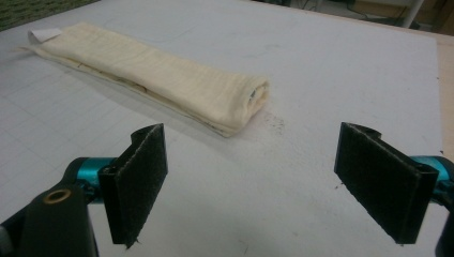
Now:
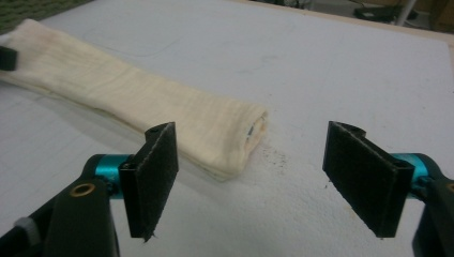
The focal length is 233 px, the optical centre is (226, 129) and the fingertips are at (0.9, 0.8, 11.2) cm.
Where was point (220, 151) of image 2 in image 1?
[227, 111]
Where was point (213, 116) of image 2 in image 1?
[221, 85]
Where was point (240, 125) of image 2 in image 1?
[244, 90]
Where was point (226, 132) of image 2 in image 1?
[232, 97]
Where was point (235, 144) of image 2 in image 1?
[239, 103]
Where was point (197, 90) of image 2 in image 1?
[208, 66]
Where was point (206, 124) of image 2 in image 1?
[215, 92]
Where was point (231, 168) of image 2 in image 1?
[236, 121]
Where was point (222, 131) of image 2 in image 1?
[228, 96]
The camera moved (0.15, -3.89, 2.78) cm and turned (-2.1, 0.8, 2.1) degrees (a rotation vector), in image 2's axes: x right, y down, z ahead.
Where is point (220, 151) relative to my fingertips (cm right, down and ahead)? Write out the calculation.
In image 1: (227, 111)
Lens distortion: small
With the camera's turn undone = (227, 111) rotated by (2.1, -0.8, -2.1) degrees = (223, 102)
Disparity in y = 102 - 151 = -49 px
Pixels from centre = 102 - 129 = -27 px
Depth = (focal length × move down - pixels from centre × move ahead) / disparity = (233 × (-3.89) - (-27) × 2.78) / (-49) = (-906.37 - (-75.06)) / (-49) = -831.31 / (-49) = 17.0 cm
Right of the camera = (x - centre x) × depth / focal length = (220 - 226) × 17.0 / 233 = -0.4 cm
Down from the camera = (y - centre y) × depth / focal length = (151 - 129) × 17.0 / 233 = 1.6 cm
Offset = (right, down, depth) - fingertips = (-0.4, 1.6, 17.0) - (0.9, 0.8, 11.2) = (-1.3, 0.8, 5.8) cm
Would closing now pinch that exact spot? no
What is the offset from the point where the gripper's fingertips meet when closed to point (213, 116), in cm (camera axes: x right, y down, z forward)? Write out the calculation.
In image 1: (221, 85)
Lens distortion: small
With the camera's turn undone = (221, 85) rotated by (2.1, -0.8, -2.1) degrees = (216, 76)
Disparity in y = 76 - 116 = -40 px
Pixels from centre = 76 - 129 = -53 px
Depth = (focal length × move down - pixels from centre × move ahead) / disparity = (233 × (-3.89) - (-53) × 2.78) / (-40) = (-906.37 - (-147.34)) / (-40) = -759.03 / (-40) = 19.0 cm
Right of the camera = (x - centre x) × depth / focal length = (213 - 226) × 19.0 / 233 = -1.1 cm
Down from the camera = (y - centre y) × depth / focal length = (116 - 129) × 19.0 / 233 = -1.1 cm
Offset = (right, down, depth) - fingertips = (-1.1, -1.1, 19.0) - (0.9, 0.8, 11.2) = (-2.0, -1.9, 7.8) cm
Would closing now pinch that exact spot? no
